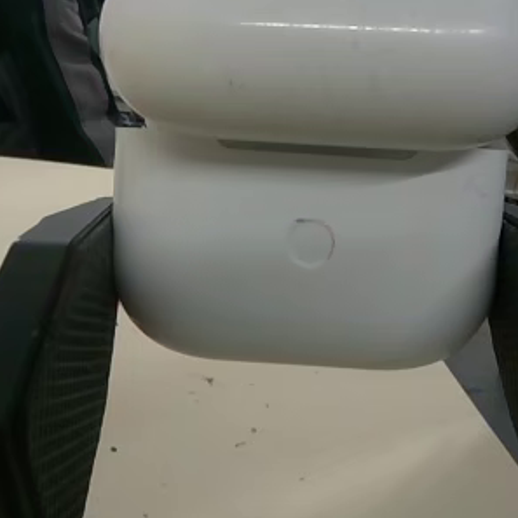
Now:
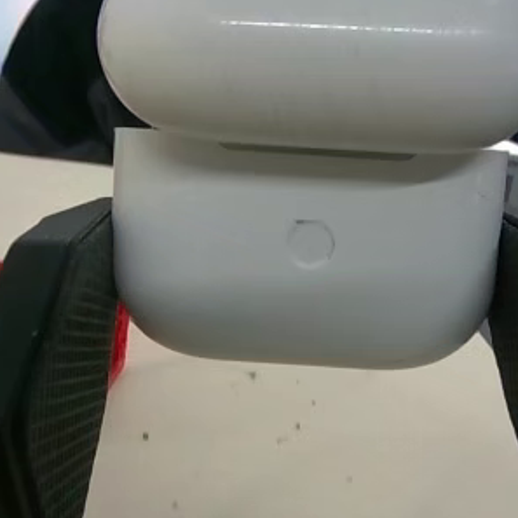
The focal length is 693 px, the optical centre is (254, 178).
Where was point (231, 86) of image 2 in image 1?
moved
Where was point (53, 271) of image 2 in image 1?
on the gripper
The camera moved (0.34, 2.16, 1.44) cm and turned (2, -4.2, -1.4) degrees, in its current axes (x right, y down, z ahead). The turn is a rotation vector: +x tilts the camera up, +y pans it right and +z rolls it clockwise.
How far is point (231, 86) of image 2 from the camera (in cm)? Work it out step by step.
Match in image 1: it moved, so can't triangulate
Depth by eye: about 7.5 cm
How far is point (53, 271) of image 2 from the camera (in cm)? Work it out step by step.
Match in image 1: it moves with the camera, so can't triangulate
Depth by eye: about 7.3 cm
